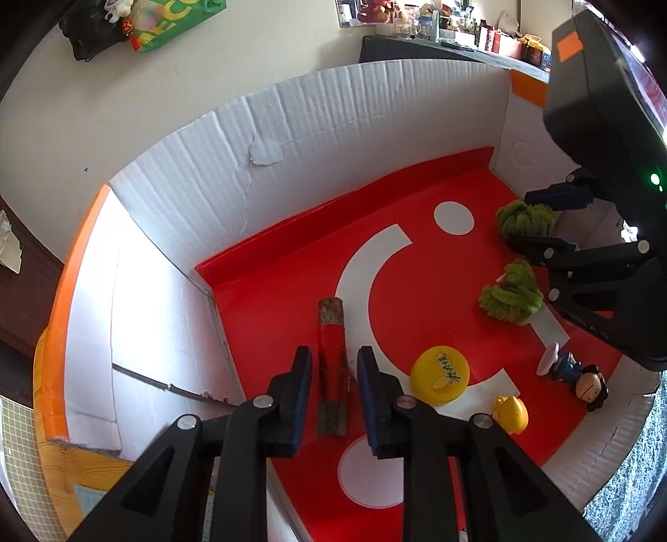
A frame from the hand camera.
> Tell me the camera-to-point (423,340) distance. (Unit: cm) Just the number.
12.7
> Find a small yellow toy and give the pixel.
(511,412)
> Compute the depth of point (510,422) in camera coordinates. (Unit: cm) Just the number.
8.9
